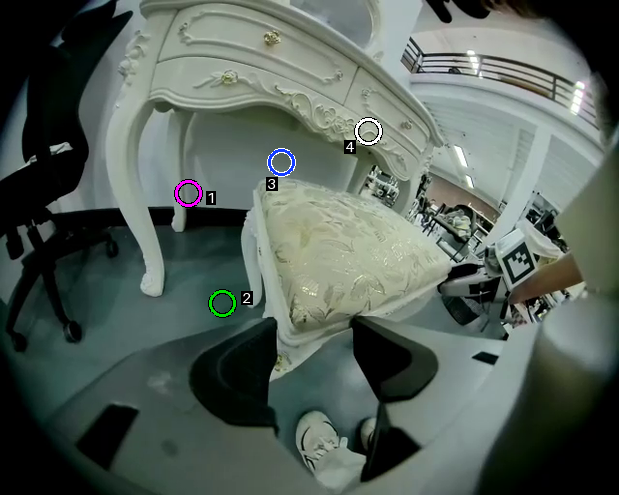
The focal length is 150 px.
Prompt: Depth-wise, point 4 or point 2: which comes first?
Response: point 4

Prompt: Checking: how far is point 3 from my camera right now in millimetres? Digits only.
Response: 658

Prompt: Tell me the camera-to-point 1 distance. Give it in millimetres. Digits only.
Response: 551

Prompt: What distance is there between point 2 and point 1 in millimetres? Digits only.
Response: 551

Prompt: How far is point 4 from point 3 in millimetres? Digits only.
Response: 474

